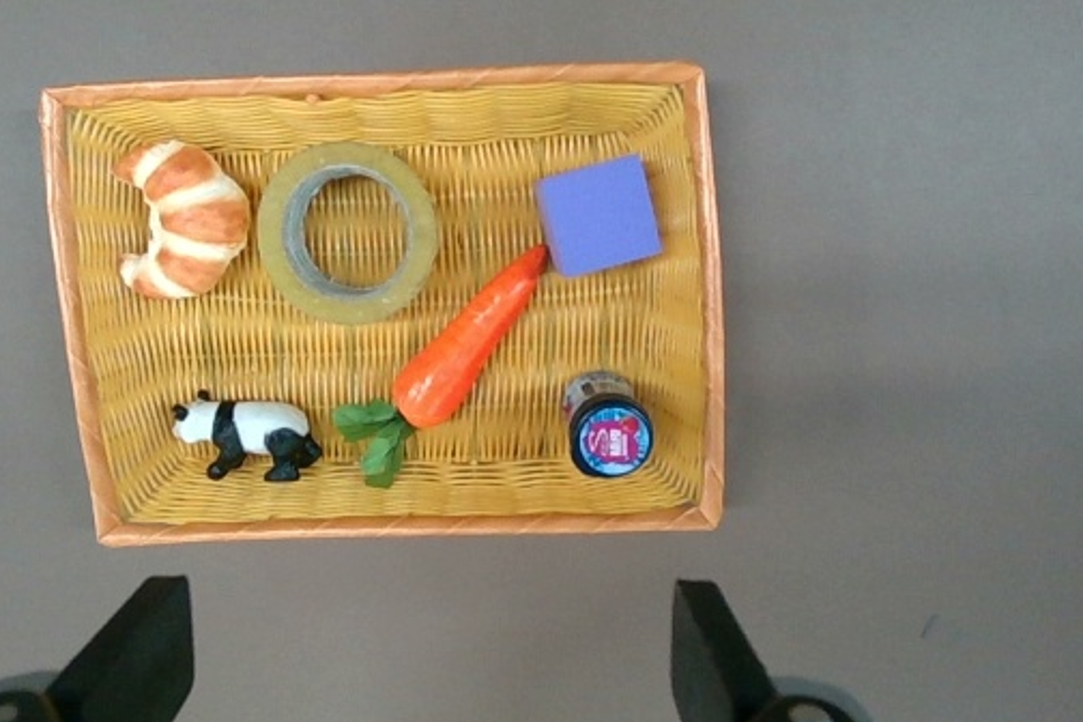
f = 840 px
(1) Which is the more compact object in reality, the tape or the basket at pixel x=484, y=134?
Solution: The tape.
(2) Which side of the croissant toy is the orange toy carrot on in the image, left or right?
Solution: Right.
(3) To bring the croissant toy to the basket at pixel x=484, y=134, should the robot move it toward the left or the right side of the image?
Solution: Right.
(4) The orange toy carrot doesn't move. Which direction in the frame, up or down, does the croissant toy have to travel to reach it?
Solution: Down.
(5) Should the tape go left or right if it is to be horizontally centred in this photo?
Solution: Right.
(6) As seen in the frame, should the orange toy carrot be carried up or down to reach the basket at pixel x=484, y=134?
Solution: Up.
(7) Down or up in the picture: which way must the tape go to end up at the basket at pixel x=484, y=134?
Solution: Up.
